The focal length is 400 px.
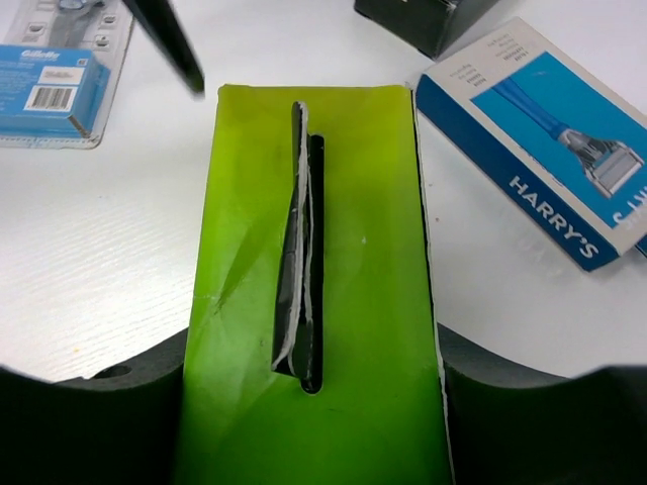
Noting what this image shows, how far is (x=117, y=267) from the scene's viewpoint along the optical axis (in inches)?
10.70

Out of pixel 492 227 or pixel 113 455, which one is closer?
pixel 113 455

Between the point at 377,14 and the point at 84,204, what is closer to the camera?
the point at 84,204

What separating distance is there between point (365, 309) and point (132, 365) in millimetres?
55

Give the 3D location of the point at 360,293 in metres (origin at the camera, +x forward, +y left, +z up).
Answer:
(0.079, -0.008, -0.010)

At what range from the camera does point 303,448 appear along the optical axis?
68 millimetres

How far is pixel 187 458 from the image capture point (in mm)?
70

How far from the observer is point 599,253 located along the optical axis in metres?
0.260

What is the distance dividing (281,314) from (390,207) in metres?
0.033

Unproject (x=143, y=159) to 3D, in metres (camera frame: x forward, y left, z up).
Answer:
(0.306, 0.139, 0.066)

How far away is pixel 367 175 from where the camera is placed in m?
0.090

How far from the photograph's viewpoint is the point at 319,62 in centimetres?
35.0

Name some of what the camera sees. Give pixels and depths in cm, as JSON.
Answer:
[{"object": "lime-topped box", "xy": [374, 254], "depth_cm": 8.2}, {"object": "black box", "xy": [425, 20], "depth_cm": 33.1}, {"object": "green-topped box", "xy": [354, 304], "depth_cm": 7.8}, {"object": "blister pack", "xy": [56, 76], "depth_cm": 30.6}]

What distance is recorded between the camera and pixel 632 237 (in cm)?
25.3

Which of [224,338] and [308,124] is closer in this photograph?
[224,338]

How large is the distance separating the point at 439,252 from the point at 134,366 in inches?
9.24

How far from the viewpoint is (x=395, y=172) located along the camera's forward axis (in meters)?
0.090

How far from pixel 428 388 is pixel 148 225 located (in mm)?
258
